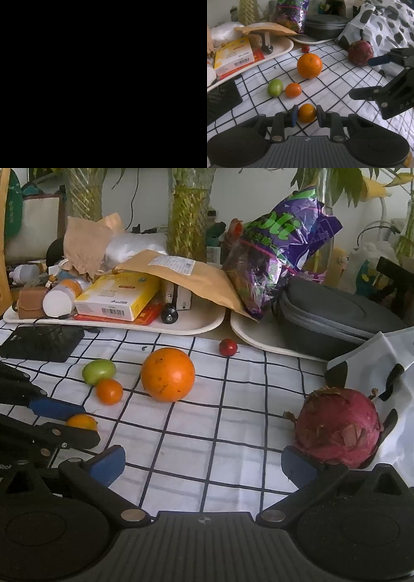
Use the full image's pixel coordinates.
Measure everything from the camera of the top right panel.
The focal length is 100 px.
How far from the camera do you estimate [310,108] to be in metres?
0.15

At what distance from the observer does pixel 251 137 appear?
5.4cm

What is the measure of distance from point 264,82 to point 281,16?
9.34 inches

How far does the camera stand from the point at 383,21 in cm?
30.7

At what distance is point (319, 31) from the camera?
0.978 ft

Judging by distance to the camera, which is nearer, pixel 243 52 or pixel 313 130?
pixel 313 130

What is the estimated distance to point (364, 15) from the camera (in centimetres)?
29.3

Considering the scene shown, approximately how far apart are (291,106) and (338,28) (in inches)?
11.44

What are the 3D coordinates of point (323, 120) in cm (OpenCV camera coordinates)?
(1.5, 4.0, 10.8)

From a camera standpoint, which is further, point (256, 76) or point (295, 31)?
point (295, 31)

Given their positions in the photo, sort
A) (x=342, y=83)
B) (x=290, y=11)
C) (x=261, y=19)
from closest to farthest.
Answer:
(x=342, y=83) < (x=290, y=11) < (x=261, y=19)

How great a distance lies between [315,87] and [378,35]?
31.1 cm

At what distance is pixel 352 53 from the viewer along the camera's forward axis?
0.840 feet

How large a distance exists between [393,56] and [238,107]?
30.6 centimetres

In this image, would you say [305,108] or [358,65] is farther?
[358,65]

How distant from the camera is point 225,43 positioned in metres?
0.21

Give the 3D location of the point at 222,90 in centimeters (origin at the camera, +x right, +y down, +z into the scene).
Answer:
(-18.8, 1.4, 16.1)

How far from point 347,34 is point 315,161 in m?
0.36

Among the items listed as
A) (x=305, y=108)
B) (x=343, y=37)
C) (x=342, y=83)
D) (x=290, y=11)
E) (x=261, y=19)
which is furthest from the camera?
(x=261, y=19)

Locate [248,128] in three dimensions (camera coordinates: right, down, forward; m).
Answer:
(-0.046, 0.034, 0.063)

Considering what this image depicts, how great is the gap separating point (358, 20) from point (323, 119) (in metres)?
0.36

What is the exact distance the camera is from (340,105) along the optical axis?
188mm

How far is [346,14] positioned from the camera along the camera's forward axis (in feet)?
1.31
